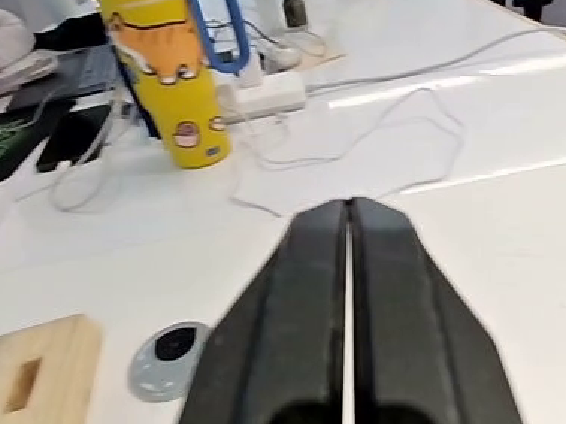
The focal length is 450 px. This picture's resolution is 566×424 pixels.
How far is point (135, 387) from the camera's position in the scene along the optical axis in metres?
0.30

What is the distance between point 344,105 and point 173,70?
0.23 meters

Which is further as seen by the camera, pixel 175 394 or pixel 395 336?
pixel 175 394

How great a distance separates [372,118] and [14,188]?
44.5cm

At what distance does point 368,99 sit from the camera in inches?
23.79

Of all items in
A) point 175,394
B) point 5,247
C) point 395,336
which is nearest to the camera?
point 395,336

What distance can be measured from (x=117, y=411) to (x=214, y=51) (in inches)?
14.69

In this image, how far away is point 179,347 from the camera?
0.32 meters

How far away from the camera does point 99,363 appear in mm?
326

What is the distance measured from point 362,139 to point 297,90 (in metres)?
0.15

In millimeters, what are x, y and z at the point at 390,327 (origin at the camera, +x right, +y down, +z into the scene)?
(14, 16, 60)

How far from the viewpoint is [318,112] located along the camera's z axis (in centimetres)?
60.5

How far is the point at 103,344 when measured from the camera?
34.1cm

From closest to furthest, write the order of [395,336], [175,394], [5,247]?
[395,336] → [175,394] → [5,247]

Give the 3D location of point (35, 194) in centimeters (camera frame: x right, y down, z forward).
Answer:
(-28.7, -2.1, 57.0)

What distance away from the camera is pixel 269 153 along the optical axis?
21.06 inches

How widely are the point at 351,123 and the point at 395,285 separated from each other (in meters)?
0.51

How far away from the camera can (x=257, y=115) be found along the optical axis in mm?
614

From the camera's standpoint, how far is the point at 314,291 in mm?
66

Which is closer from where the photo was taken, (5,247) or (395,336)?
(395,336)

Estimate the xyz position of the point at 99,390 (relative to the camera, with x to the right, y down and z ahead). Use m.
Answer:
(-0.115, 0.113, 0.309)

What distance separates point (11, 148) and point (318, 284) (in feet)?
2.43
